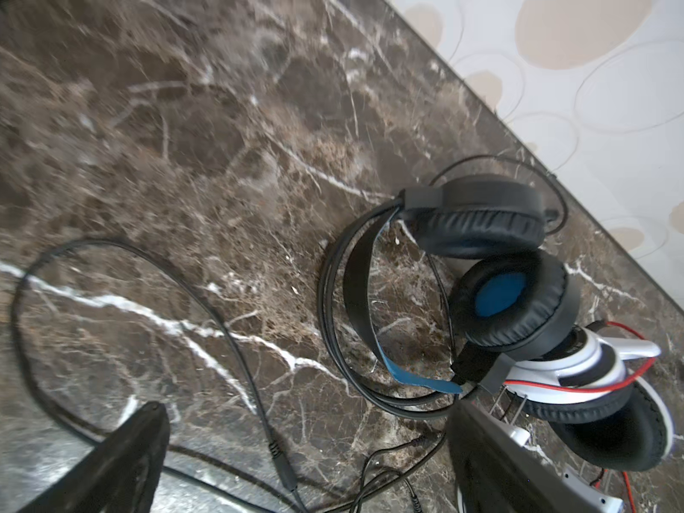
Q1. how far is the black headphones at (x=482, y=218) off the gripper centerline, left or right? Measure in cm. Round it. Say it as you would aloud.
A1. Fourteen centimetres right.

Q2. Along the line the hand is pointing, how far ahead of the fingertips does the black headphones lie? Measure in cm. Round it. Say it as you would aloud.
A2. Fifteen centimetres.

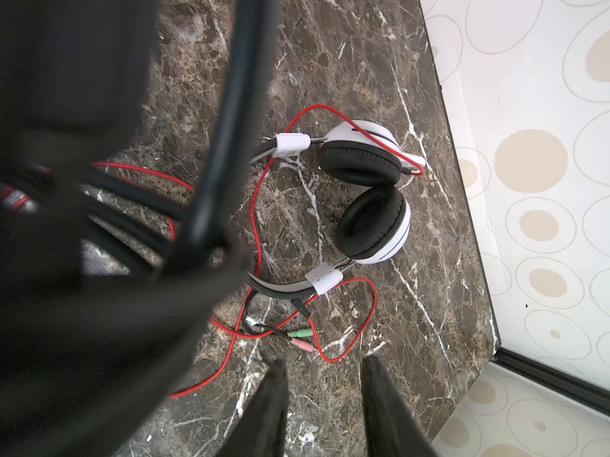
Q3. how far is the white headphones off the gripper centerline, left or right? Measure in cm. Round it. Say it as you would aloud.
A3. Five centimetres right.

Q4. Along the line the hand is pointing, how far ahead of the fingertips does the green plug lie? Measure in cm. Round it. Say it as you would aloud.
A4. Seventeen centimetres.

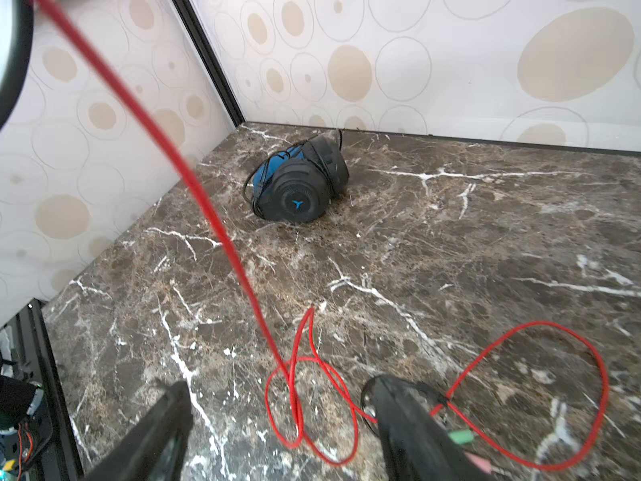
Q5. how far is the black headphones off the gripper centerline, left or right? Measure in cm. Round it. Say it as you would aloud.
A5. Three centimetres right.

Q6. Along the line the hand is pointing, how far ahead of the fingertips does the black headphones lie? Measure in cm. Round it. Say it as you would aloud.
A6. Thirty-five centimetres.

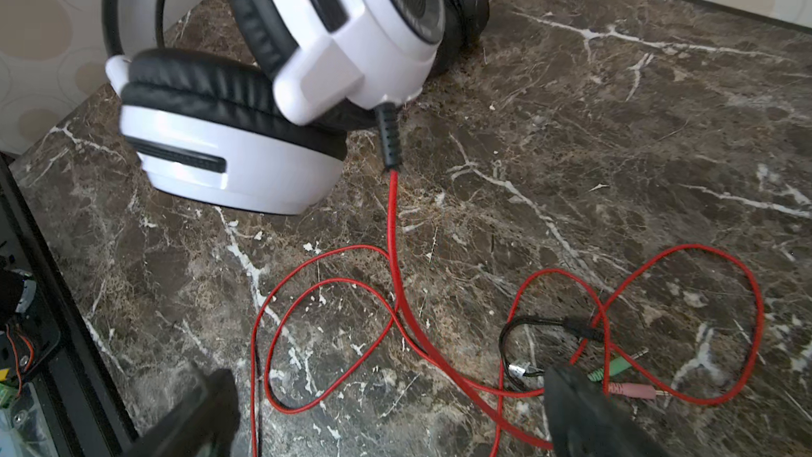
Q7. how far is the pink plug off the gripper centerline, left or right? Measure in cm. Round it. Say it as you would aloud.
A7. Eighteen centimetres right.

Q8. Along the line the hand is pointing, how far ahead of the fingertips does the pink plug lie? Measure in cm. Round it. Say it as you would aloud.
A8. Ten centimetres.

